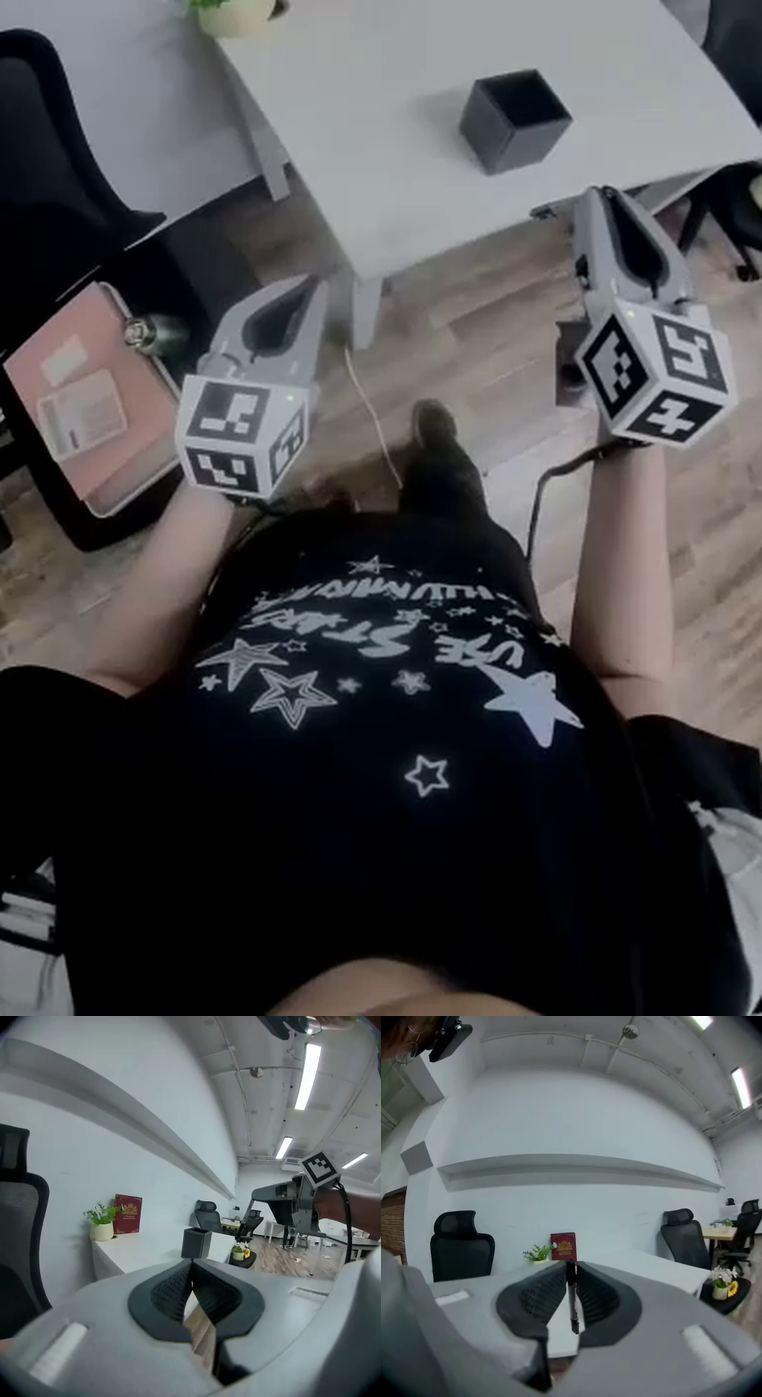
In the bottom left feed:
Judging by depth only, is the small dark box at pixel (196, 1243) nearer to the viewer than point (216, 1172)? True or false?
True
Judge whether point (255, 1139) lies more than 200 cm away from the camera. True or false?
True
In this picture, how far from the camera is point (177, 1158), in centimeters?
105.2 cm
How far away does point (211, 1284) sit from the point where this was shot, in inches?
3.1 in
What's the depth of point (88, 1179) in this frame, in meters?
0.435 m
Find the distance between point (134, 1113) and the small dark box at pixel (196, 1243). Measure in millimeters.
800 mm
